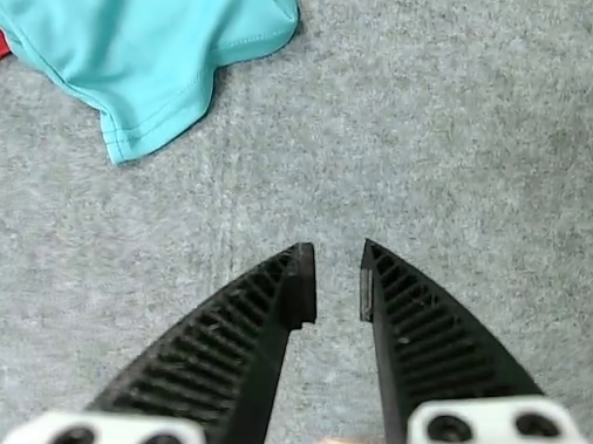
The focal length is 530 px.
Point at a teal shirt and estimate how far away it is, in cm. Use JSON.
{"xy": [125, 1], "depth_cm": 29.2}
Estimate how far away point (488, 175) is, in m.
0.30
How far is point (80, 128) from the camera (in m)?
0.32
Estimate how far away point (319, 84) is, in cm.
30.9
